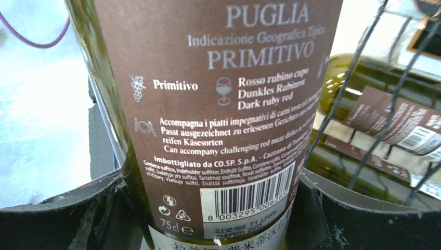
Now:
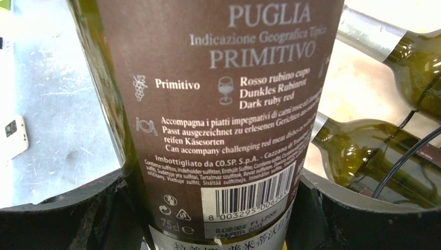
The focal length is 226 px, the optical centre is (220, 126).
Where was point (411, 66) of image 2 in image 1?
hidden
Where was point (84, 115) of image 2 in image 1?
[49, 157]
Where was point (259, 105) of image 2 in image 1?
moved
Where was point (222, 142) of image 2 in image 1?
moved
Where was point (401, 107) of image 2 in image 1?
[320, 116]
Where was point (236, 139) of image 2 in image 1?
moved
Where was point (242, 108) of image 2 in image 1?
moved
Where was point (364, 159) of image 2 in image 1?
hidden
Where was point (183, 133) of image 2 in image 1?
moved
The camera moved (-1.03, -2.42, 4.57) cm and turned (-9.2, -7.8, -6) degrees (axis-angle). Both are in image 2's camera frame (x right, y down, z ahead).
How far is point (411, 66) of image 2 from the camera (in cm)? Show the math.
Match in image 1: hidden, so can't triangulate
Depth ≈ 17.7 cm
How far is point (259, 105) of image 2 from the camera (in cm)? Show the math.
Match in image 1: it moved, so can't triangulate
Depth ≈ 4.8 cm
